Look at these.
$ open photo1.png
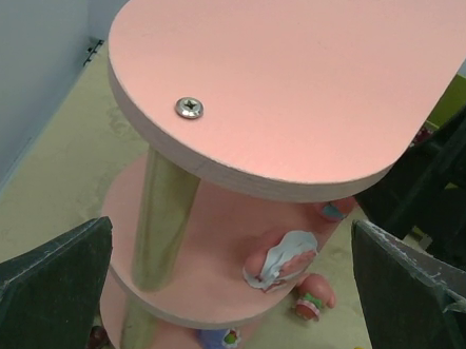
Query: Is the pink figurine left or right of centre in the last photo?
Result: right
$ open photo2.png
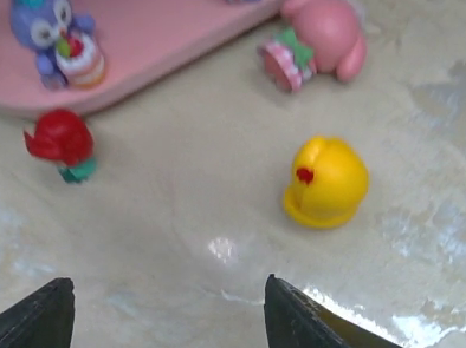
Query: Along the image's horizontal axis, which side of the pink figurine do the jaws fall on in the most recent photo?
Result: left
